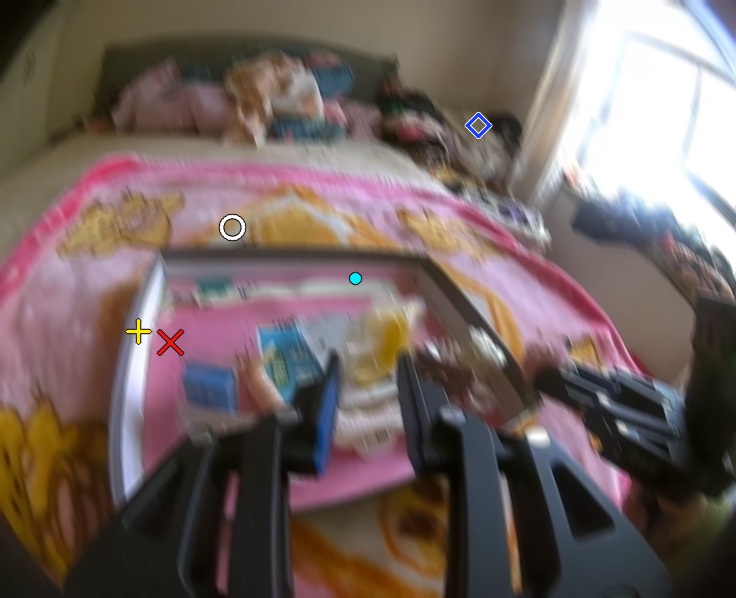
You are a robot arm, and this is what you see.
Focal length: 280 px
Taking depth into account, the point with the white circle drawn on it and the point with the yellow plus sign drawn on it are 0.222 m apart.
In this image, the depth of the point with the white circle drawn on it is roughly 0.344 m.
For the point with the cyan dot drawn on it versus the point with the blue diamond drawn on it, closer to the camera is the point with the cyan dot drawn on it.
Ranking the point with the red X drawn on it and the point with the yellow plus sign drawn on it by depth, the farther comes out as the point with the red X drawn on it.
